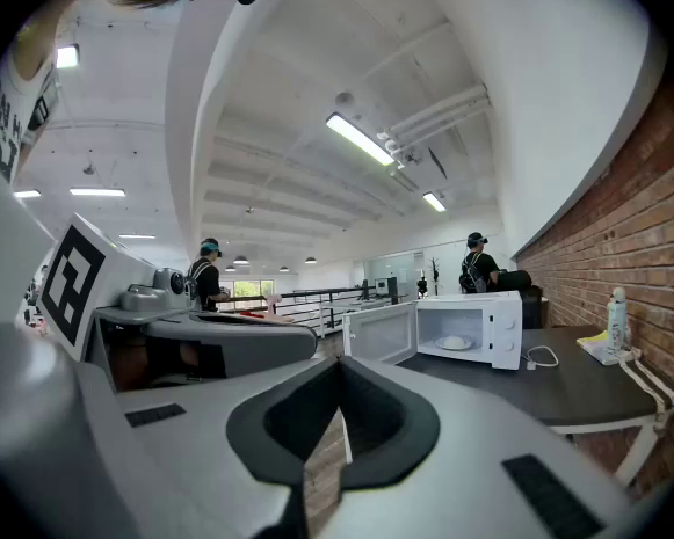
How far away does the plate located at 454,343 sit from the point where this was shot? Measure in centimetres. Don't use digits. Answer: Sixty-two centimetres
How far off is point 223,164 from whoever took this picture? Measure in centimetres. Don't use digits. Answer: Two hundred sixty-six centimetres
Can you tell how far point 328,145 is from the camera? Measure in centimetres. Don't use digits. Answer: Two hundred fifty-six centimetres
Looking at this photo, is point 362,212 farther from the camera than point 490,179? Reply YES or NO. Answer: YES
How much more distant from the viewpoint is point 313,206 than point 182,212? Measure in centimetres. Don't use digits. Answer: Two hundred seventy-three centimetres
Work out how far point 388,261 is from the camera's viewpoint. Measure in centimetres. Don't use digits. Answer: Five hundred eleven centimetres
